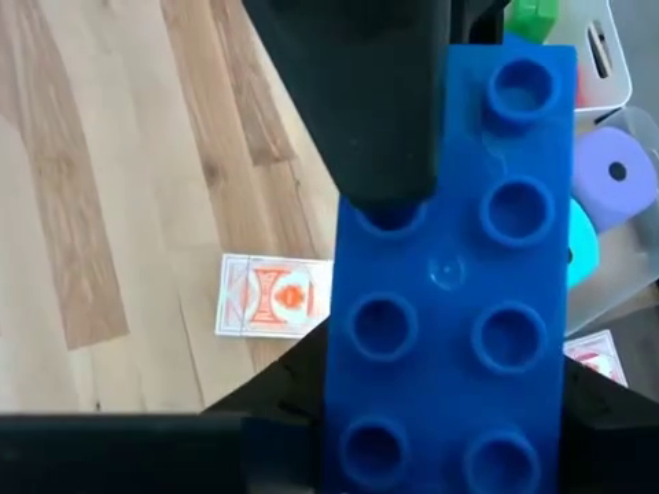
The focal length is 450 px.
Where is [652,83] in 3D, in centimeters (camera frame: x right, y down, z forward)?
(118.2, -60.1, 151.0)

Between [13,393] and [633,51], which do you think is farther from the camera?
[633,51]

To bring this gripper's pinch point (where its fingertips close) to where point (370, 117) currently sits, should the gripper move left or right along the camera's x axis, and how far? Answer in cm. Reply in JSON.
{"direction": "left", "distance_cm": 1.6}

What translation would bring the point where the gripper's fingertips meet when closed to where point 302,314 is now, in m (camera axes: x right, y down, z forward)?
(-0.042, 0.037, 0.266)

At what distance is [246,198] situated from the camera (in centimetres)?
40.7

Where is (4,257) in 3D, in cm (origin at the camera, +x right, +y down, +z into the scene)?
(-26.0, 0.8, 38.2)

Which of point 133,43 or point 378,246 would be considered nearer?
point 378,246

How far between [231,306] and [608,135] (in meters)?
0.347

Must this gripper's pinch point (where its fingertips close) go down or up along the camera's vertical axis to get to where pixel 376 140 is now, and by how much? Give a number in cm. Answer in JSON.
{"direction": "up", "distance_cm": 3.2}

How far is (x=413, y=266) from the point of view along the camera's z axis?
2.35 inches

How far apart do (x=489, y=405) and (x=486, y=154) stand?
34 millimetres

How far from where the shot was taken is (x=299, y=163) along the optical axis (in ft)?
1.369

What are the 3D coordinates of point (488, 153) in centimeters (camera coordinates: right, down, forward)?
(2.2, -1.3, 5.9)

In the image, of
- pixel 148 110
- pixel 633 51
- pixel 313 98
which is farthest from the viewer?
pixel 633 51

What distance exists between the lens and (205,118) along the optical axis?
0.418 meters

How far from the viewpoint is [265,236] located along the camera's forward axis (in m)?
0.402

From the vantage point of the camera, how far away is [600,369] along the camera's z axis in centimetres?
35.9

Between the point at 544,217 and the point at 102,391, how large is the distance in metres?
0.393

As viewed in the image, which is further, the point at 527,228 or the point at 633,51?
the point at 633,51

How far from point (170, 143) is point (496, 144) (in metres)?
0.396

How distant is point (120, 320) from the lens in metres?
0.380

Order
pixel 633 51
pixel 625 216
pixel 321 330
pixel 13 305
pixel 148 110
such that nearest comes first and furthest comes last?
pixel 321 330 < pixel 625 216 < pixel 13 305 < pixel 148 110 < pixel 633 51

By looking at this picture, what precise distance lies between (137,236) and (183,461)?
1.273ft

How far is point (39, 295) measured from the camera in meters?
0.379

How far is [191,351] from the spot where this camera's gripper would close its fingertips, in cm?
31.0

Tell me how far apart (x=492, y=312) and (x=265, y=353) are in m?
0.346

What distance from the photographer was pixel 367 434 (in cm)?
6.1
